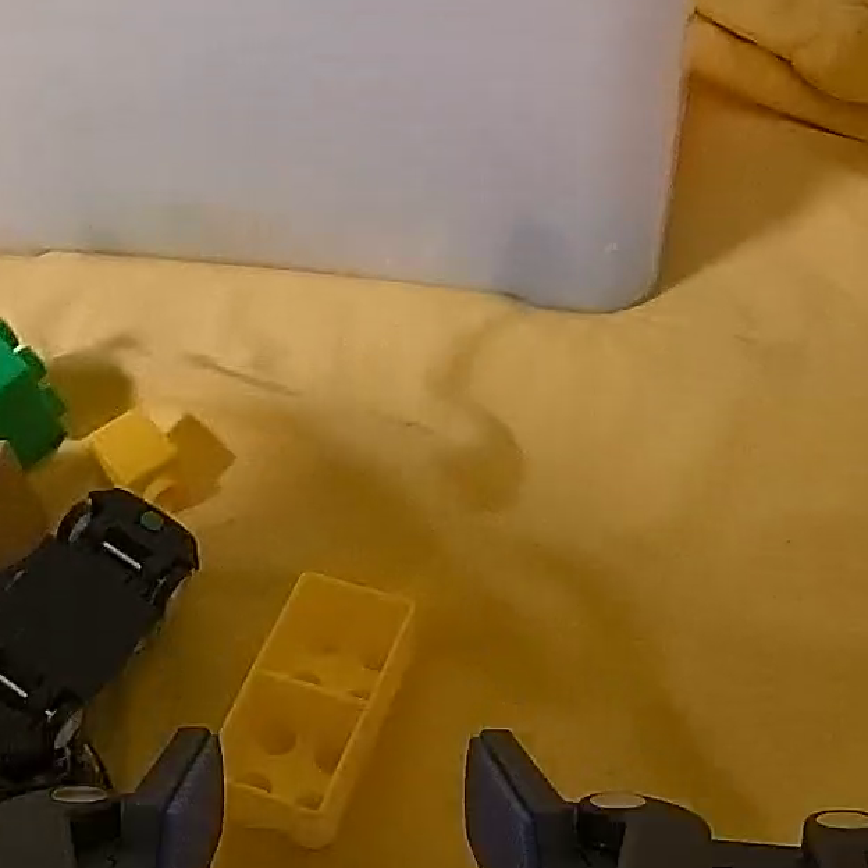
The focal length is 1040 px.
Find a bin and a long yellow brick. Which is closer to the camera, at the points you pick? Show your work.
Bin: at (302, 64), depth ≈ 24.6 cm
Long yellow brick: at (316, 704), depth ≈ 18.8 cm
Depths: 18.8 < 24.6
Closer to the camera: long yellow brick
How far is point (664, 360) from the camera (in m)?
0.262
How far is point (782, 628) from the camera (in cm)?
20.0
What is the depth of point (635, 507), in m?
0.229
